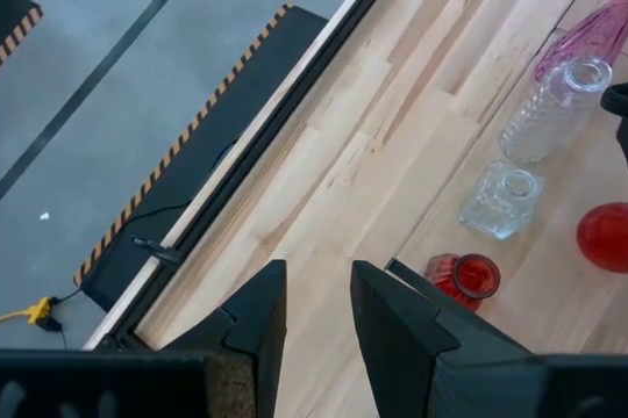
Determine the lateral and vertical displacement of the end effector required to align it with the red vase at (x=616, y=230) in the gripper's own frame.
28.9 cm to the right, then 7.6 cm down
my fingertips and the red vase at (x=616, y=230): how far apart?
Roughly 37.0 cm
